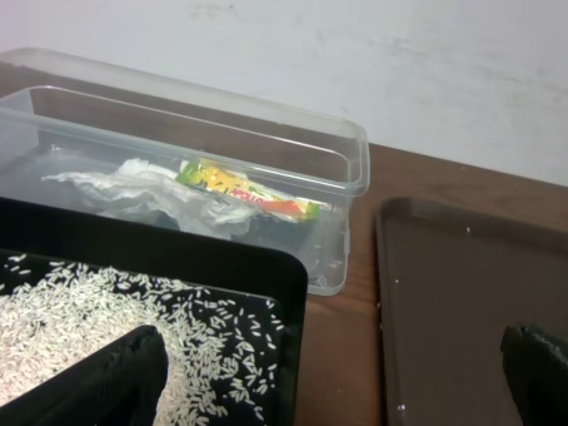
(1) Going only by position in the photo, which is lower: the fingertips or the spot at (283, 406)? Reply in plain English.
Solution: In the photo, the spot at (283, 406) appears lower than the fingertips.
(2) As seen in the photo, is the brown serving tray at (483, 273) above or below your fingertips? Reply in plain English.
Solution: The brown serving tray at (483, 273) appears above the fingertips in the photo.
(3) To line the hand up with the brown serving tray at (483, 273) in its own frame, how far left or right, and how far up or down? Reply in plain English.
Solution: Shift 15 cm right and 17 cm down.
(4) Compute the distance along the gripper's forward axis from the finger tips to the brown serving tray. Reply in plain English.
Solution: That'd be 26 cm.
